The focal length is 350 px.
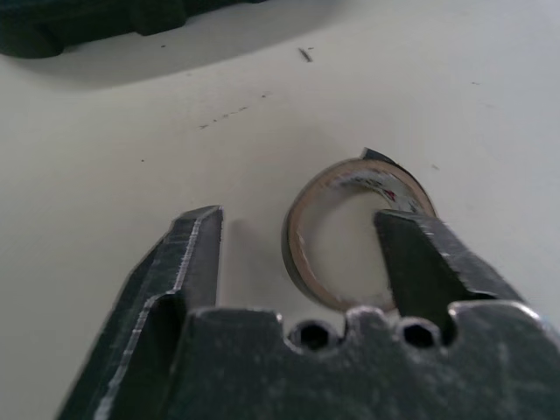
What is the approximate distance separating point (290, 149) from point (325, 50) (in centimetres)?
5.4

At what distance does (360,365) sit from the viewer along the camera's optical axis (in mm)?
55

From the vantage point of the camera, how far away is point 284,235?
0.389ft

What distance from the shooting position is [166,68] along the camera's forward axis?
0.463ft

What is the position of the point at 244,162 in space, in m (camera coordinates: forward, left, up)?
(0.130, 0.011, 0.018)

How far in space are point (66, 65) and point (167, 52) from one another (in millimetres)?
39

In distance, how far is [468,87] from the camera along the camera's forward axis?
0.514ft

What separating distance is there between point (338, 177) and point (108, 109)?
0.295ft

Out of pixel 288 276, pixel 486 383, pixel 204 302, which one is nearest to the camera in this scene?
pixel 486 383

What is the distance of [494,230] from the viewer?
0.129 m

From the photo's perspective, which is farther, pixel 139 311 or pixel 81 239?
pixel 81 239

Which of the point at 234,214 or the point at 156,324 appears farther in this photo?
the point at 234,214

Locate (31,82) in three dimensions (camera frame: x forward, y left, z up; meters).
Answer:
(0.132, 0.093, 0.049)

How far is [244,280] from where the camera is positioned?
0.367ft

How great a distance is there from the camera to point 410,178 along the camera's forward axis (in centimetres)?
11.5

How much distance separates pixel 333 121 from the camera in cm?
14.1

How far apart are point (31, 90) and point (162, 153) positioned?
5.7 centimetres
